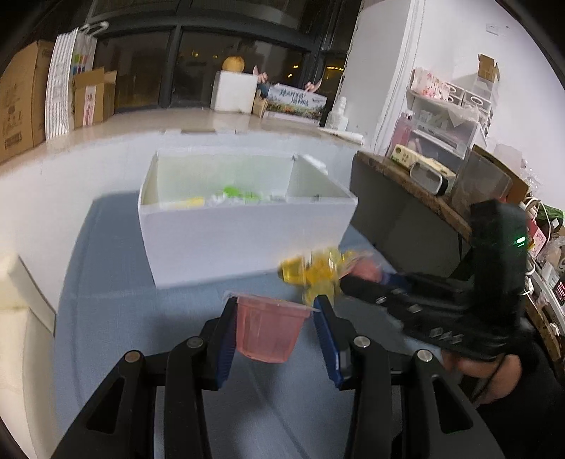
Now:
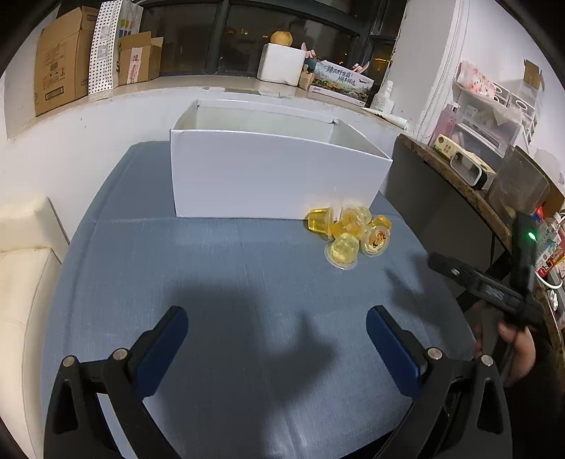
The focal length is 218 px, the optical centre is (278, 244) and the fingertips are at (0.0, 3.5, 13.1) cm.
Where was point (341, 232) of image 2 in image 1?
[315, 277]
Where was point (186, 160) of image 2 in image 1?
[158, 238]
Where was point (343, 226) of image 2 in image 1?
[316, 271]
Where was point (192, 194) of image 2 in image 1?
[167, 265]
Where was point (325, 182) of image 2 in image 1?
[293, 235]
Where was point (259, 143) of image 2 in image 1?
[225, 214]
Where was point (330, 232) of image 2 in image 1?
[305, 279]
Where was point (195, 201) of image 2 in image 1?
[172, 271]
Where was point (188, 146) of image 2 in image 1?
[158, 227]
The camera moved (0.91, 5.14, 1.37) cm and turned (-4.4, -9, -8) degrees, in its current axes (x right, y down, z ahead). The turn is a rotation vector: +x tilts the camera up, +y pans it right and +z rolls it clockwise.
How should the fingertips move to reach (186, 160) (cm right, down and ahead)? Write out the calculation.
Same point in image 1: (158, 238)
Lens distortion: too large to triangulate
Depth by eye ≈ 20.8 cm
Right of the camera ≈ -10.0 cm
Down from the camera ≈ -9.1 cm
From the fingertips = (right, down, depth) - fingertips = (-10.0, -9.1, 20.8) - (0.0, 3.5, 13.1) = (-10.0, -12.6, 7.7) cm
Would closing now pinch that exact spot? no
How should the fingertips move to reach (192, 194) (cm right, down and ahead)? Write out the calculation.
Same point in image 1: (167, 265)
Lens distortion: too large to triangulate
Depth by eye ≈ 24.3 cm
Right of the camera ≈ -10.4 cm
Down from the camera ≈ -6.0 cm
From the fingertips = (right, down, depth) - fingertips = (-10.4, -6.0, 24.3) - (0.0, 3.5, 13.1) = (-10.4, -9.5, 11.2) cm
Would closing now pinch that exact spot? no
